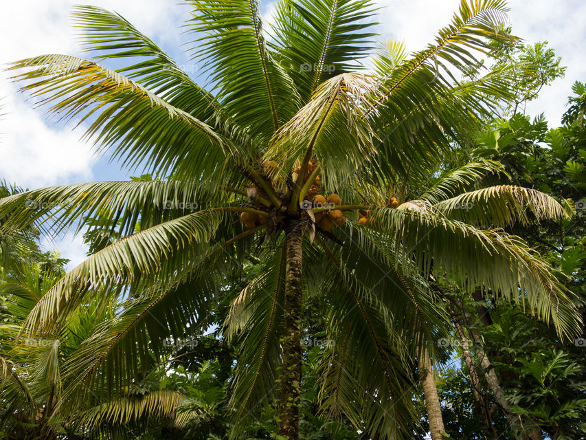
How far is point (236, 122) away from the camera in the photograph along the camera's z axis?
6038mm

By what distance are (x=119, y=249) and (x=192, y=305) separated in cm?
193

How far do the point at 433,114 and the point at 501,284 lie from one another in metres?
1.75

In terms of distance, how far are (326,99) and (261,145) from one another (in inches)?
78.0

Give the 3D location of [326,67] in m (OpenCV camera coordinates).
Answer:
(0.40, -1.80, 6.30)

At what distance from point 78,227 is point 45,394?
6.39 ft

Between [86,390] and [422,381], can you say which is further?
[422,381]

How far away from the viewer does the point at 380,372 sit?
6187 mm

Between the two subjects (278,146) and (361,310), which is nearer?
(278,146)

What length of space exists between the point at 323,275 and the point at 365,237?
28.8 inches

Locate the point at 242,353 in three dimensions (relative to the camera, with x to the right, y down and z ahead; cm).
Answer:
(-62, 162, 654)

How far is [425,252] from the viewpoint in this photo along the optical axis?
5406mm

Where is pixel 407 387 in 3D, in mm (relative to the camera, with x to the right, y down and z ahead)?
(1331, 1939, 6164)

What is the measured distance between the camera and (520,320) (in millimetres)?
8394

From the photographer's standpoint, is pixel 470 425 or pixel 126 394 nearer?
pixel 126 394

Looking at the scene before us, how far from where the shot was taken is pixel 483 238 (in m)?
5.03

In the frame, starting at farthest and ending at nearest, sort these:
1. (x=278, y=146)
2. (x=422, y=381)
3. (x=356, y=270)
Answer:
(x=422, y=381) > (x=356, y=270) > (x=278, y=146)

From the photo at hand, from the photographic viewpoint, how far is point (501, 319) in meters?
8.03

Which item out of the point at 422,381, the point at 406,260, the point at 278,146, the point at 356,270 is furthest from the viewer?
the point at 422,381

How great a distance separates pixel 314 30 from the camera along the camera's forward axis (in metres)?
6.15

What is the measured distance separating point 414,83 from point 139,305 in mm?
3695

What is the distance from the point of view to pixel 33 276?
7536mm

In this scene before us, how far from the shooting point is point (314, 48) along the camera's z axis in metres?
6.17
